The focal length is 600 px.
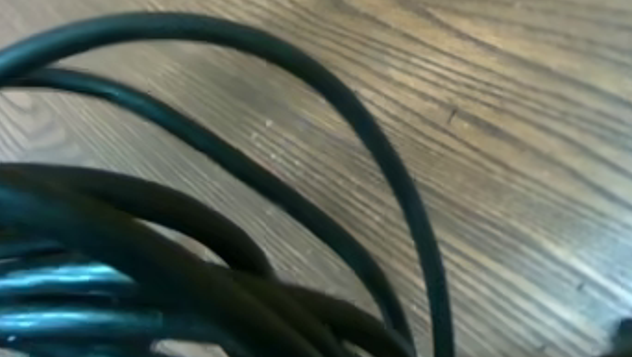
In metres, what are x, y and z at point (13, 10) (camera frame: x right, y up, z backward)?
(-0.276, 0.156, -0.570)

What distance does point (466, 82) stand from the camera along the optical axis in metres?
0.248

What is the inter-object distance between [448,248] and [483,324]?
3.2 centimetres

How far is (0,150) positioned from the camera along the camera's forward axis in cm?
49.6

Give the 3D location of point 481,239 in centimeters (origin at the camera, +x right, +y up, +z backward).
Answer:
(6.3, -2.3, -22.5)

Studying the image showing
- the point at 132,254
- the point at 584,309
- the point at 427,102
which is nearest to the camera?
the point at 132,254

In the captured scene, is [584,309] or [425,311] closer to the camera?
[584,309]

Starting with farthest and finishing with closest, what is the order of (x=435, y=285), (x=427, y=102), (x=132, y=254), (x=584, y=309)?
(x=427, y=102) → (x=435, y=285) → (x=584, y=309) → (x=132, y=254)

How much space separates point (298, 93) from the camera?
0.309 m

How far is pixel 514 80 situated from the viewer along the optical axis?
0.767 feet

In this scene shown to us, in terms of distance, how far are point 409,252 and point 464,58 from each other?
0.086 metres

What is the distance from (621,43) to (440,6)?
0.281 feet

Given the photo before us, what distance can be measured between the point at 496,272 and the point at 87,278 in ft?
0.560

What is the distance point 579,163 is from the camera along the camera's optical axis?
0.209 meters

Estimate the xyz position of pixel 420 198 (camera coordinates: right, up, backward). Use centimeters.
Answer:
(4.3, -0.8, -24.1)

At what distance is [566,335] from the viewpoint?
7.77 inches

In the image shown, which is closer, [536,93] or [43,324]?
[43,324]

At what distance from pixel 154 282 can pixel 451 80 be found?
0.202m

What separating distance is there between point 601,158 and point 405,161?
0.267 ft

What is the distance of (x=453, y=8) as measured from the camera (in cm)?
26.3

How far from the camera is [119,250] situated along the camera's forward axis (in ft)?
0.240

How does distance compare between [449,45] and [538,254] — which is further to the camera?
[449,45]

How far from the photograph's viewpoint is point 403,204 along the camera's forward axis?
0.242 metres
